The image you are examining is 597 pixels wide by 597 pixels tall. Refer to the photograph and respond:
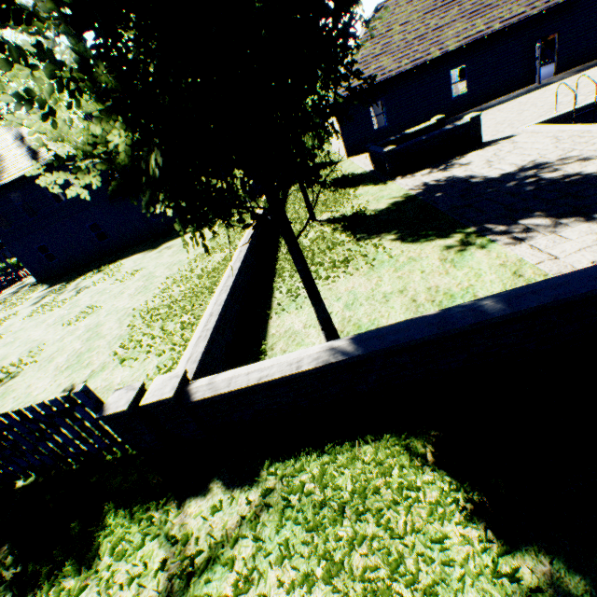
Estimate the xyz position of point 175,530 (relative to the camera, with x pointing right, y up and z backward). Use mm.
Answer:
(-1274, -2407, -3100)

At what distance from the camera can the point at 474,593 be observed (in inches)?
78.8

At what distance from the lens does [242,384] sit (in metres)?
3.41

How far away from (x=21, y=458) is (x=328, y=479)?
4.53 meters

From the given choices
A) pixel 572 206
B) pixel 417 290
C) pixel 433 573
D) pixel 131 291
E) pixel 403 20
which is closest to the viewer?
pixel 433 573

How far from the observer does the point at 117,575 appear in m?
2.94

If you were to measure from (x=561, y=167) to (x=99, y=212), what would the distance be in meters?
26.2

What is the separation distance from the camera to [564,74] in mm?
17578

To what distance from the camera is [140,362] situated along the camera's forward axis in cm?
650

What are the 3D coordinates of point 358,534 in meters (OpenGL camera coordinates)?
(0.49, -1.92, -2.42)

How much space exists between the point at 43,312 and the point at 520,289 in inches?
711

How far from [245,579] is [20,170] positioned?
29.1m

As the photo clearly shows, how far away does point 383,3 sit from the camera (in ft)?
66.3

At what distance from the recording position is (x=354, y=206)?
34.3ft

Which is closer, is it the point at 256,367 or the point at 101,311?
the point at 256,367

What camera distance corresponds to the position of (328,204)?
11656 millimetres

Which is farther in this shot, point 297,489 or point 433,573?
point 297,489

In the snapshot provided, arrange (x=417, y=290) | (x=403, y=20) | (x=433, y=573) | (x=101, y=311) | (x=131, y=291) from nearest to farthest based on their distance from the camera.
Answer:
(x=433, y=573)
(x=417, y=290)
(x=101, y=311)
(x=131, y=291)
(x=403, y=20)

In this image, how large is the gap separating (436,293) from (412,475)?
2944 mm

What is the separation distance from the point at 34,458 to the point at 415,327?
18.1 ft

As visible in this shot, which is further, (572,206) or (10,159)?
(10,159)

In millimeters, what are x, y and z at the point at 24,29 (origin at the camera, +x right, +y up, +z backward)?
(-1563, 1536, -1704)

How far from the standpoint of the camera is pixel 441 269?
5.33 meters
